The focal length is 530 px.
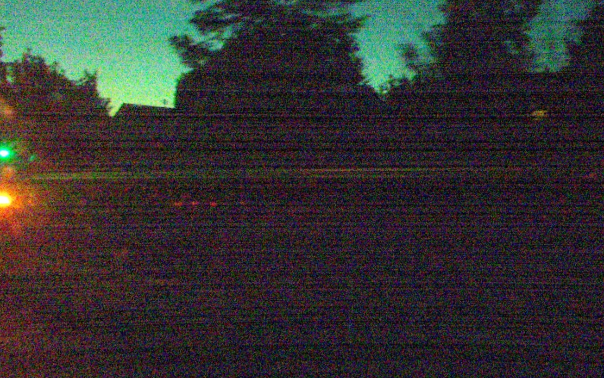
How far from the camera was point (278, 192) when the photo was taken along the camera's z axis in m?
19.3

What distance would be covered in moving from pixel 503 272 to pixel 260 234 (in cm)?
749

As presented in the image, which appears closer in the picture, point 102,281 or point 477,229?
point 102,281

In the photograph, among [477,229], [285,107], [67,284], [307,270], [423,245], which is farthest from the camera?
[285,107]

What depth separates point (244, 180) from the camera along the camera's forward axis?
84.6 feet

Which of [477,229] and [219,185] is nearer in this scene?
[477,229]

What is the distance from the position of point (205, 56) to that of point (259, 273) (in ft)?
60.3

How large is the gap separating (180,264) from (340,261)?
2.76m

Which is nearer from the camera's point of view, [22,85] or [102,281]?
[102,281]

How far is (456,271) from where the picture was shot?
851cm

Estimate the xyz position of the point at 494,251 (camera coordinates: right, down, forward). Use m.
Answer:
(4.03, 1.26, 10.78)

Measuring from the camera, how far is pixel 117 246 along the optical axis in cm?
1220

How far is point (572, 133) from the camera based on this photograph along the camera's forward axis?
1646 cm

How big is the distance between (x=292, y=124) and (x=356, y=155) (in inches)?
171

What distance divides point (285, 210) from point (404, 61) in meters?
7.73

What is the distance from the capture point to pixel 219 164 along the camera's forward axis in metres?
26.7

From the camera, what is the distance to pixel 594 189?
15109 millimetres

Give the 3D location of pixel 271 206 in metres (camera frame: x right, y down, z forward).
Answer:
(-0.94, 0.55, 18.08)

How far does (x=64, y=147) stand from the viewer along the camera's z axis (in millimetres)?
36157

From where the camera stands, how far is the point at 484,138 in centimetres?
1791

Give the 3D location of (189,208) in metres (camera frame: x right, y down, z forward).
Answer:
(-3.91, 0.66, 19.99)

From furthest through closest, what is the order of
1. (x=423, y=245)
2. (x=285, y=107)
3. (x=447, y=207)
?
(x=285, y=107) > (x=447, y=207) > (x=423, y=245)

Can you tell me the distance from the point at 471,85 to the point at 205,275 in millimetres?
12898
